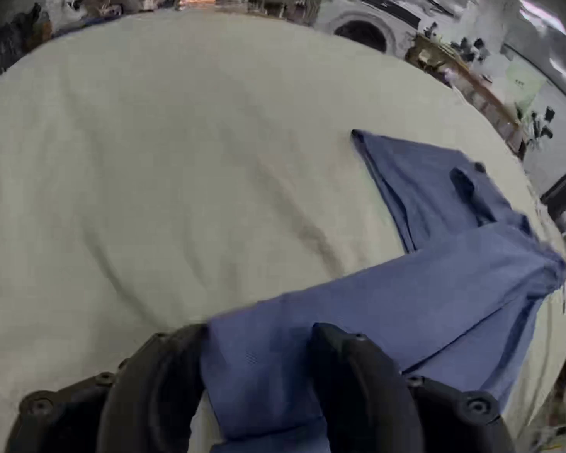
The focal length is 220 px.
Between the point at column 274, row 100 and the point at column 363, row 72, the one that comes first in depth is the point at column 274, row 100.
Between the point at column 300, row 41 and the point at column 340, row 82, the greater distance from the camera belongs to the point at column 300, row 41.
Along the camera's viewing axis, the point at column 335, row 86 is 22 cm out.
